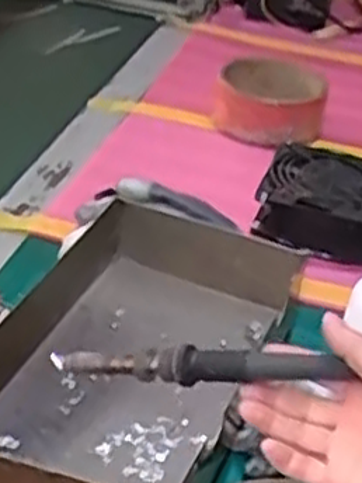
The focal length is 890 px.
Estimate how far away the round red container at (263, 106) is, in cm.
99.9
